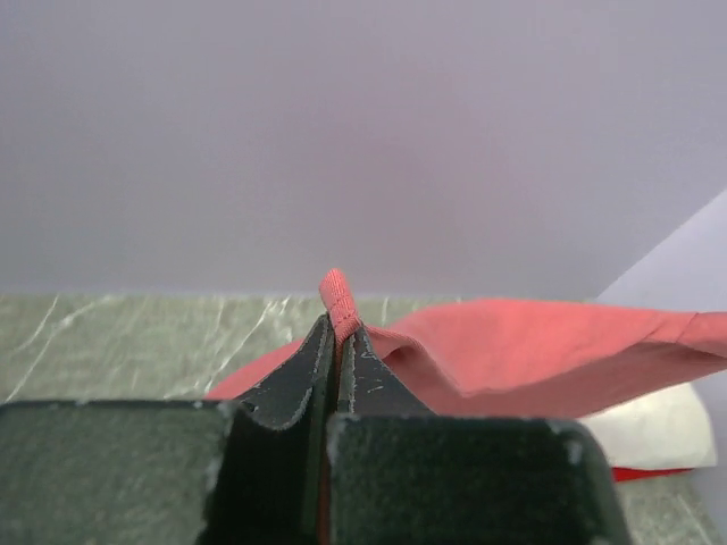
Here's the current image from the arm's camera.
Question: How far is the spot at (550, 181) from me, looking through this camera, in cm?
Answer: Looks like 65.2 cm.

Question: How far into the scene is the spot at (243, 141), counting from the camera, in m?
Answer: Somewhere near 0.502 m.

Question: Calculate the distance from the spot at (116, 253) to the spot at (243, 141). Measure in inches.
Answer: Roughly 10.2 in.

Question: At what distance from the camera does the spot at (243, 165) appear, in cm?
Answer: It's 52.9 cm away.

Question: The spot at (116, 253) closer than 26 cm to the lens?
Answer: No.

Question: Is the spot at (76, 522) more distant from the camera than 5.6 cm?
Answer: No.

